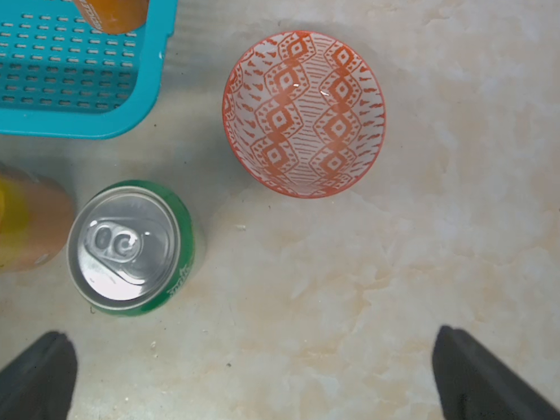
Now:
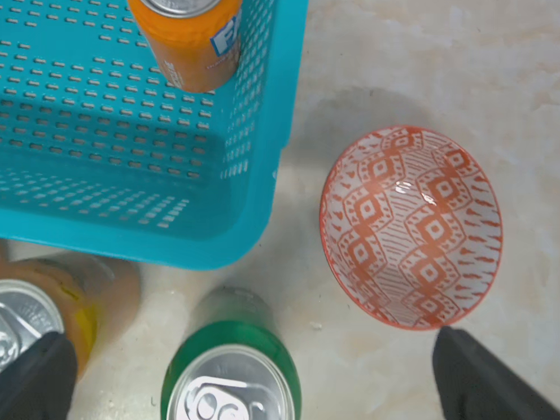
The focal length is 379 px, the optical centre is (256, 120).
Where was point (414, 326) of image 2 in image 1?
[311, 195]
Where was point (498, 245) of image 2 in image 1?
[382, 121]
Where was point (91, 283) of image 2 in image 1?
[9, 172]
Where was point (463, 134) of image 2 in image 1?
[364, 50]
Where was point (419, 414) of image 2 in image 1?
[339, 294]
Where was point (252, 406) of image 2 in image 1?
[144, 235]
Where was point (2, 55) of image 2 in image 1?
out of view
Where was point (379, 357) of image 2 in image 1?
[300, 248]
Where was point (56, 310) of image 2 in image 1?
out of view
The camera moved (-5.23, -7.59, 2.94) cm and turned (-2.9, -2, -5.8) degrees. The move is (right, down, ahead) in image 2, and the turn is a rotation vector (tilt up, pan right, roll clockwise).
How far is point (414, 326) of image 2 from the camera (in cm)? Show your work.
Same point in image 1: (311, 195)
Lens distortion: small, but non-square pixels can throw off triangulation
Estimated depth ≈ 22.4 cm
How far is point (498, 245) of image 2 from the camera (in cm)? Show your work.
Same point in image 1: (382, 121)
Lens distortion: small, but non-square pixels can throw off triangulation
Estimated depth ≈ 23.5 cm
